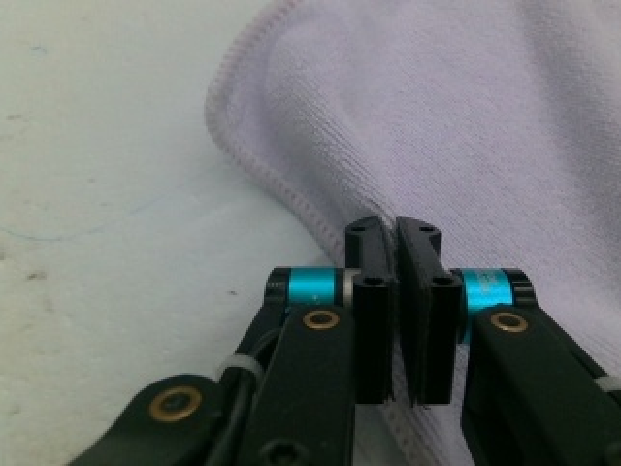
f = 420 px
<question>Find the depth of point <218, 35>. Use a full sentence.</question>
<answer>Point <218, 35> has a depth from the camera of 0.17m.</answer>
<question>What's the camera depth reading for point <12, 74>? Use a full sentence.</question>
<answer>Looking through the camera, point <12, 74> is about 0.17m away.</answer>
<question>If you stretched a string from point <429, 265> straight to point <218, 35>, how long would it be? Use a full sentence.</question>
<answer>The segment joining point <429, 265> and point <218, 35> has a length of 0.13m.</answer>
<question>Which one is more distant from the lens: point <544, 280> or point <169, 204>? Use a full sentence.</question>
<answer>Measured from the camera, the farther of point <544, 280> and point <169, 204> is point <169, 204>.</answer>
<question>Does point <410, 420> lie farther from the camera than point <134, 212>? Yes or no?</question>
<answer>no</answer>
<question>Depth estimate for point <429, 265>, please. Use a full sentence.</question>
<answer>The distance from the camera to point <429, 265> is 0.08m.</answer>
<question>Between point <544, 280> and point <410, 420>, how far is it? Use a full sentence.</question>
<answer>The straight-line distance between point <410, 420> and point <544, 280> is 0.05m.</answer>
